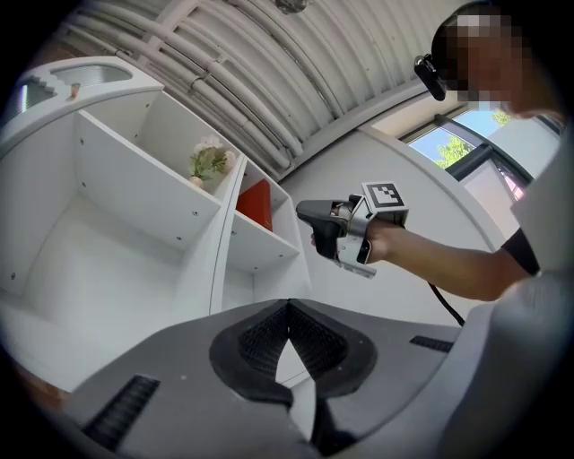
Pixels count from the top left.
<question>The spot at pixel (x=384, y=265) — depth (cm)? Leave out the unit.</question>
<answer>54.6</answer>
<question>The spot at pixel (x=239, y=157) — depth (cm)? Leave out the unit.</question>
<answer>44.2</answer>
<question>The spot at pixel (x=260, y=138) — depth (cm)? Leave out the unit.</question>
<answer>94.3</answer>
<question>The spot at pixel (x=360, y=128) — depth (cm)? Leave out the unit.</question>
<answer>106.9</answer>
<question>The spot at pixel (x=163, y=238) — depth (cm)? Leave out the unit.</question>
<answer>30.2</answer>
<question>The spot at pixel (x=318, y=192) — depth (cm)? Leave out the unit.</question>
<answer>107.3</answer>
